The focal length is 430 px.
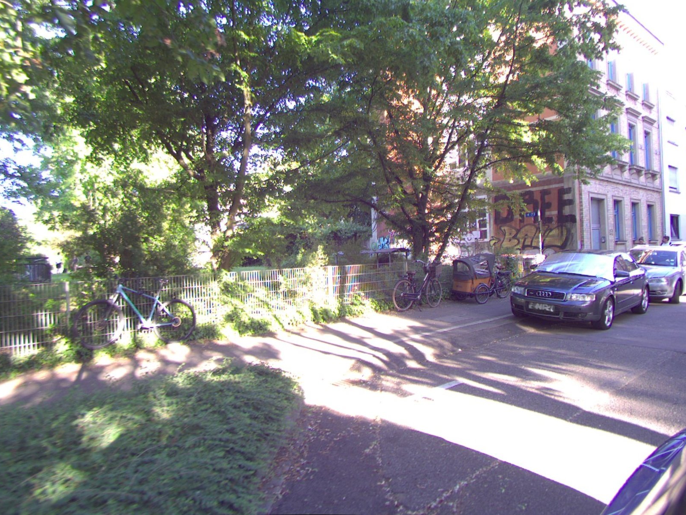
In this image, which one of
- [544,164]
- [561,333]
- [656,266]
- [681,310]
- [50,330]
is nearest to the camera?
[50,330]

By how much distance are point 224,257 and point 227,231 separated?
2.03 feet

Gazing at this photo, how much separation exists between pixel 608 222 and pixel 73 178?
2787 centimetres

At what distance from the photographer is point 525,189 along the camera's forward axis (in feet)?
54.2

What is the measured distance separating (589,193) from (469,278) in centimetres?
958

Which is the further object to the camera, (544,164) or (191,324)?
(544,164)

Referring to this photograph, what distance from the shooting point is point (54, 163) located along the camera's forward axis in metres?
25.8

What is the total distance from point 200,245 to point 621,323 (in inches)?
337

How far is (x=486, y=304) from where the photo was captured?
36.5 ft

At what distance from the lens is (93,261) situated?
26.9 feet

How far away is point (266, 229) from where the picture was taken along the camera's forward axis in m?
10.6

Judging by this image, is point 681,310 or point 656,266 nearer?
point 681,310

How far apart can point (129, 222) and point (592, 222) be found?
17310mm

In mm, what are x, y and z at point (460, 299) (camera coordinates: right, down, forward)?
(3180, 1108, 11925)

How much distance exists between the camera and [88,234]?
7.89 metres

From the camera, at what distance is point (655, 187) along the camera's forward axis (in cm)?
2317

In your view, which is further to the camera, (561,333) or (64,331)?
(561,333)

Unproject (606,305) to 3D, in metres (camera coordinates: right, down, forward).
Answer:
(4.81, 0.85, 8.19)

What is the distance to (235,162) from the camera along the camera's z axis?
407 inches

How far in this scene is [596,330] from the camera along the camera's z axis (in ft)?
26.9

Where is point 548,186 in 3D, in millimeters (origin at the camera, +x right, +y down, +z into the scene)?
(8430, -2830, 18205)

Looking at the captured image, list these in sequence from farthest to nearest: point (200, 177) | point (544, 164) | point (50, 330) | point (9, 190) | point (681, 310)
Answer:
1. point (544, 164)
2. point (9, 190)
3. point (681, 310)
4. point (200, 177)
5. point (50, 330)

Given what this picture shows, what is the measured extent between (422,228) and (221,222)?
25.4ft
